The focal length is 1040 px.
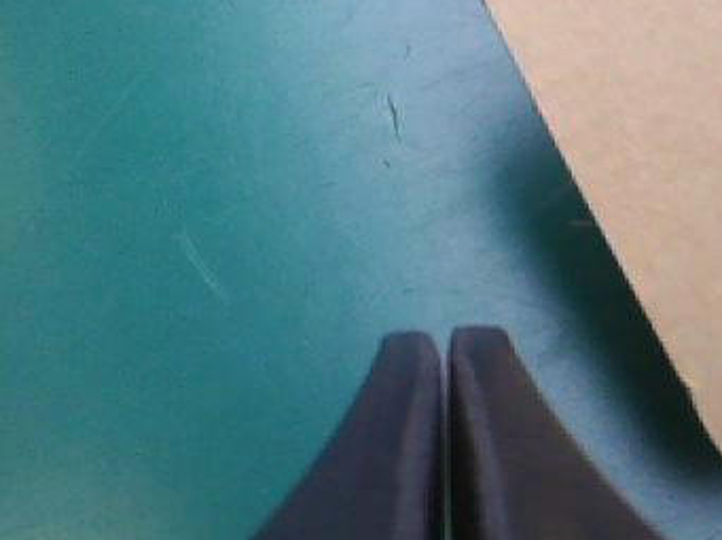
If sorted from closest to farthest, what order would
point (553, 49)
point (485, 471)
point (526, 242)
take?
point (485, 471)
point (553, 49)
point (526, 242)

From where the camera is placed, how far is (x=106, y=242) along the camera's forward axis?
9.50 inches

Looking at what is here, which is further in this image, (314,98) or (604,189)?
(314,98)

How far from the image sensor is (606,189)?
0.542 feet

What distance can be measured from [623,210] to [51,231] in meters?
0.136

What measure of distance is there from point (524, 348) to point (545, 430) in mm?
132

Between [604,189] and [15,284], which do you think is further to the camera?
[15,284]

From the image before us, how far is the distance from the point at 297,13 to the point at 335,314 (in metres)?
0.073

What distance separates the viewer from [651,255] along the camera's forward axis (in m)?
0.166

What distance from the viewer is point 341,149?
239 millimetres

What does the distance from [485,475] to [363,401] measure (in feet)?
0.056

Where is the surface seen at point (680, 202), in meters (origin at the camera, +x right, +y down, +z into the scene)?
(0.049, -0.010, 0.159)

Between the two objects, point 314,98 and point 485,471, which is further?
point 314,98

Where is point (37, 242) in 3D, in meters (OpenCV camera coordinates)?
(-0.072, -0.007, 0.243)

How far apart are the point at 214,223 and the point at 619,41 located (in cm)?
11.4

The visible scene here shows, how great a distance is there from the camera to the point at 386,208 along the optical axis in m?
0.234

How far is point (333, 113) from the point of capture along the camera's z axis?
24.0 centimetres

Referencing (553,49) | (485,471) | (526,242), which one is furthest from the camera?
(526,242)

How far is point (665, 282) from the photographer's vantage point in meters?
0.166

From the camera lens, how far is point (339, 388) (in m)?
0.229

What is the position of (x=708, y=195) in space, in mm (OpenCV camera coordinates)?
(53, -11, 157)

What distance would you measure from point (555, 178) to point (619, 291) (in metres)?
0.028

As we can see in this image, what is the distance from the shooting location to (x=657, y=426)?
21.8 cm
